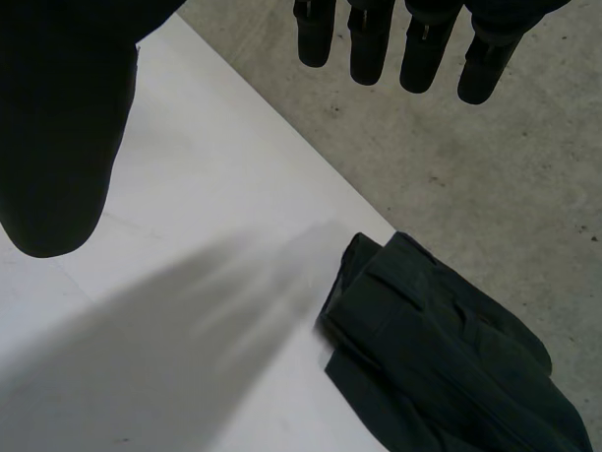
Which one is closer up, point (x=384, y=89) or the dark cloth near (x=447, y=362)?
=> dark cloth near (x=447, y=362)
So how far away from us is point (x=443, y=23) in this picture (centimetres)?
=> 12.0
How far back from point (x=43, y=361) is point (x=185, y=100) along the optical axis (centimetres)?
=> 28.7
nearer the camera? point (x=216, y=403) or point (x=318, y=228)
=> point (x=216, y=403)
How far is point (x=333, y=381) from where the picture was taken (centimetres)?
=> 27.8
